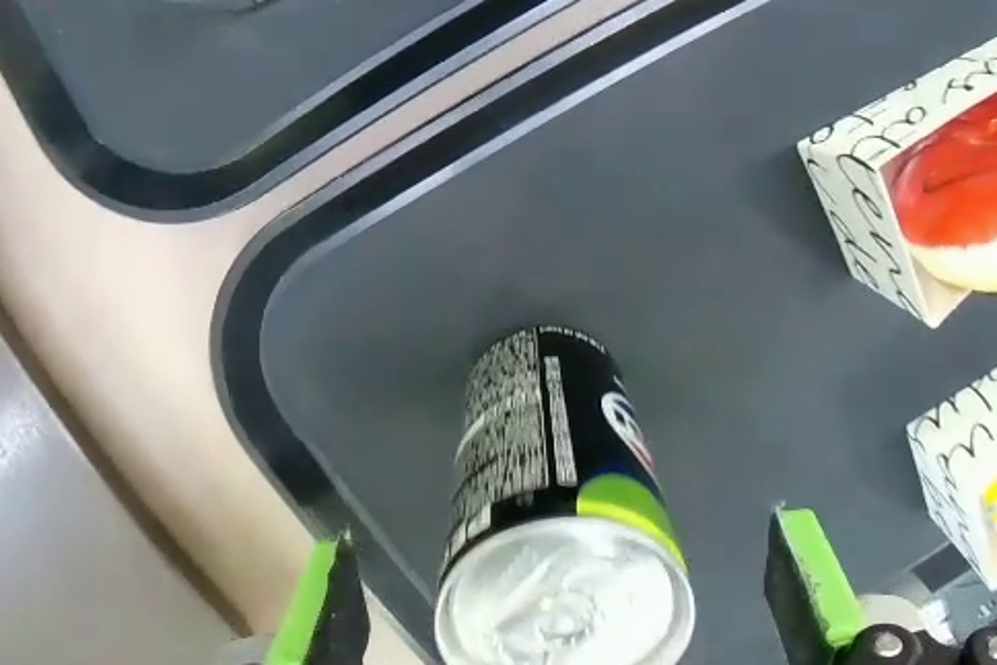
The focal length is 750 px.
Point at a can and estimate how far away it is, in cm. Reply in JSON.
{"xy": [565, 612], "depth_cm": 14.1}
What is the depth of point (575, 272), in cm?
23.7
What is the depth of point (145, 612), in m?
0.276
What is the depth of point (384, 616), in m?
0.280
